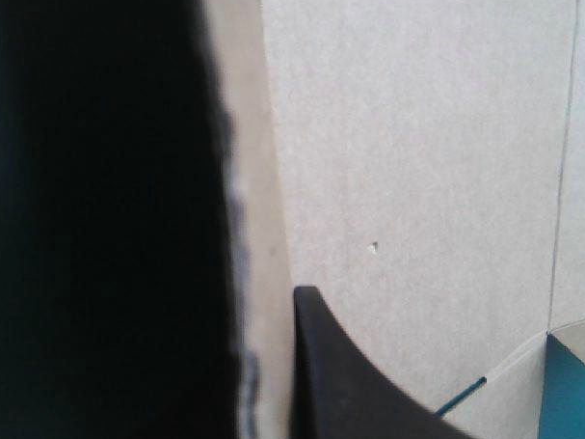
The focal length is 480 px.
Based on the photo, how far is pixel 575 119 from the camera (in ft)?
0.819

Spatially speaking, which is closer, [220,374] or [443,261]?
[220,374]

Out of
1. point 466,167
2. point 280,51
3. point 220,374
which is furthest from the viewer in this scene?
point 466,167

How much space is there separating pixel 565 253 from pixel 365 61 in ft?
0.632

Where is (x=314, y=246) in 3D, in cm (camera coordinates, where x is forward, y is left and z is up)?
(15.9, -0.7, -0.9)

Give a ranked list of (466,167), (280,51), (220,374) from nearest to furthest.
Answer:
(220,374), (280,51), (466,167)

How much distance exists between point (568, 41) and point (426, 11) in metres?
0.106

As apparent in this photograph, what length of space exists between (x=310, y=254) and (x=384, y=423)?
0.311ft

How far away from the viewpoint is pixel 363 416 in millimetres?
67

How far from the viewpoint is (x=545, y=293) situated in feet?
0.890

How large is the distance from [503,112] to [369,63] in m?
0.086

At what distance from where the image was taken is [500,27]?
0.192 metres

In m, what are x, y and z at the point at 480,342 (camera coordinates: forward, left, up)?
(0.239, -0.091, -0.059)

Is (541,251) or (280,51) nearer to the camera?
(280,51)

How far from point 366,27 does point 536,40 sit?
4.13 inches

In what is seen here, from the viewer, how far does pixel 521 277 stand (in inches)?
9.89

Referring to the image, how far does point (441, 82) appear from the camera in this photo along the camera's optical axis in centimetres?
17.8

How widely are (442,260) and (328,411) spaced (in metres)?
0.149

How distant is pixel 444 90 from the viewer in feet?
0.592

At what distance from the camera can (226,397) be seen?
73 millimetres

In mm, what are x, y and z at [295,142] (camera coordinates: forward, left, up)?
(143, -1, 23)

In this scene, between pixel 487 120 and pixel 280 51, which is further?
pixel 487 120

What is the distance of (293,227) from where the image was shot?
0.151m
